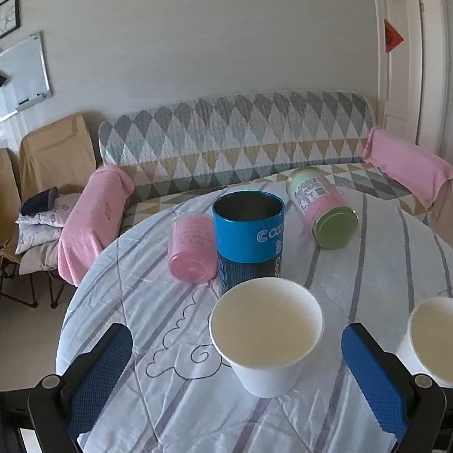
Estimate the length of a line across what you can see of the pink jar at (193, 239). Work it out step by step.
Actual size ≈ 8.7 cm
Endpoints: (193, 212), (193, 284)
Size in the image = 284 - 212 = 72 px
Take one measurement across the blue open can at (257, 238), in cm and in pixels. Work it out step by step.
Actual size ≈ 5.9 cm
Endpoints: (216, 243), (283, 236)
Size in the image = sqrt((283 - 216)^2 + (243 - 236)^2) = 67 px
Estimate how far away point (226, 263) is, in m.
0.242
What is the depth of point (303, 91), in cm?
128.1
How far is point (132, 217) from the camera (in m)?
1.101
